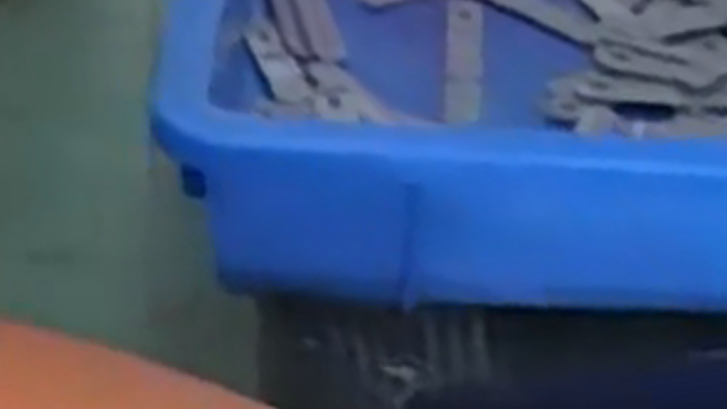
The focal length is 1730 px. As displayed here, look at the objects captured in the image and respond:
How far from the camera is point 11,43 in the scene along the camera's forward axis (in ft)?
7.13

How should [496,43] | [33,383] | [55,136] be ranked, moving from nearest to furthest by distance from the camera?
[33,383], [496,43], [55,136]

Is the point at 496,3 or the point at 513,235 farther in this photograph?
the point at 496,3

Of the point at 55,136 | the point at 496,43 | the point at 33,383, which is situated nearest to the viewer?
the point at 33,383

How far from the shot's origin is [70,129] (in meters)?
2.19

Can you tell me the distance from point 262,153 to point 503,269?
9.8 cm

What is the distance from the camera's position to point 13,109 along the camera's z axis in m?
2.21

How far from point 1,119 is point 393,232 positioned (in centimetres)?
170.5

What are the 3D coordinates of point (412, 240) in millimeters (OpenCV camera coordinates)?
(16, 12, 573)

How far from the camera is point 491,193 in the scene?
556 mm

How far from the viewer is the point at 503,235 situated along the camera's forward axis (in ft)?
1.88

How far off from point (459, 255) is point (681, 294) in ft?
0.26

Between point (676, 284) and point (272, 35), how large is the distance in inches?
8.52

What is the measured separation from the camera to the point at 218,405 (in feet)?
1.29

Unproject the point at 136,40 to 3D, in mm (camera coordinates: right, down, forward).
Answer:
(-270, -197, 2114)

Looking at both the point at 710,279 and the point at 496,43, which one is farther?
the point at 496,43

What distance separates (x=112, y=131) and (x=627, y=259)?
1.66 meters

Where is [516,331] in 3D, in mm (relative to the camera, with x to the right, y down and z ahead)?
(52, 43, 590)

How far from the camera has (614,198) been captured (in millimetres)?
558

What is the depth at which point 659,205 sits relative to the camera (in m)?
0.56

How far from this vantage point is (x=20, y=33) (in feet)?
7.09

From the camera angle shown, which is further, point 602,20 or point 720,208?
point 602,20

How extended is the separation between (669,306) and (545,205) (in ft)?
0.23
